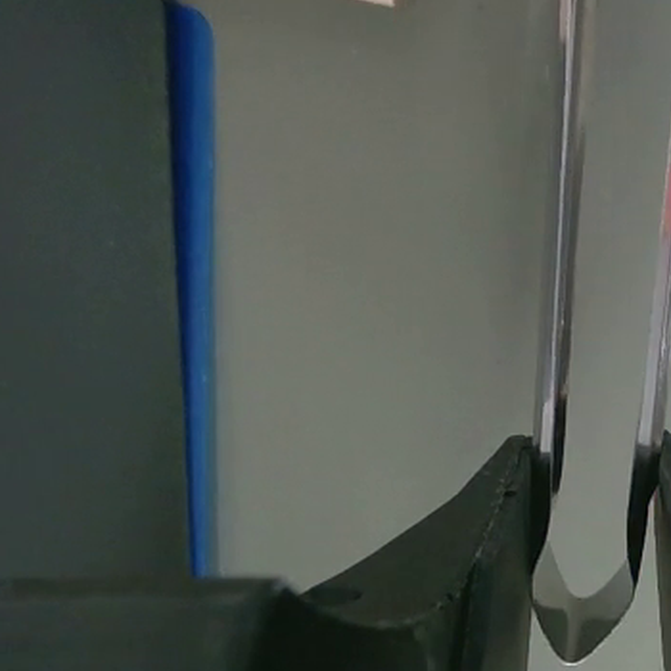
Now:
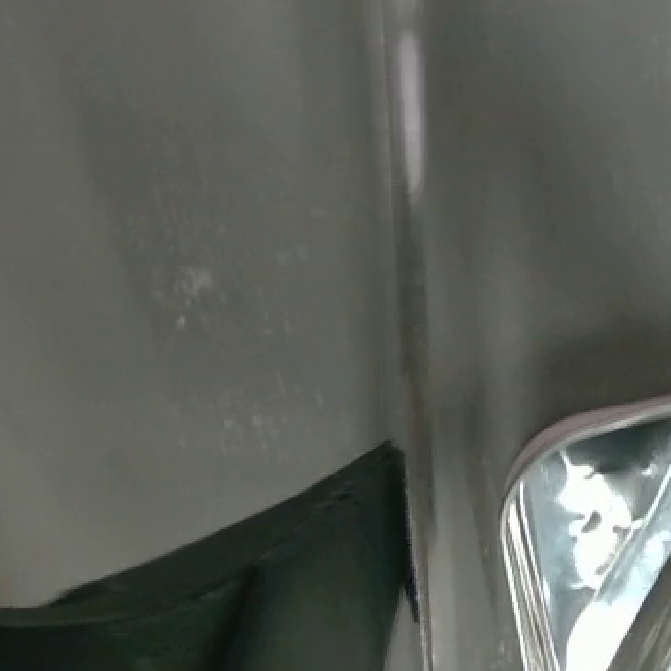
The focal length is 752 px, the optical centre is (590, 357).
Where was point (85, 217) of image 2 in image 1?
out of view
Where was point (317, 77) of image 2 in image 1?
out of view
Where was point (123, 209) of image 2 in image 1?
out of view
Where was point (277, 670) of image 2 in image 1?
on the gripper
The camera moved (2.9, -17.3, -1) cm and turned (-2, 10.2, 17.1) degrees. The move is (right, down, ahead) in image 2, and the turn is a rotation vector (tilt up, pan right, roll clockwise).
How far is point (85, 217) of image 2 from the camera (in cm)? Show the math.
In image 1: out of view, so can't triangulate
Estimated depth ≈ 12.5 cm
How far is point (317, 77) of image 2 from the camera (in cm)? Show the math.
In image 1: out of view, so can't triangulate
Estimated depth ≈ 12.3 cm
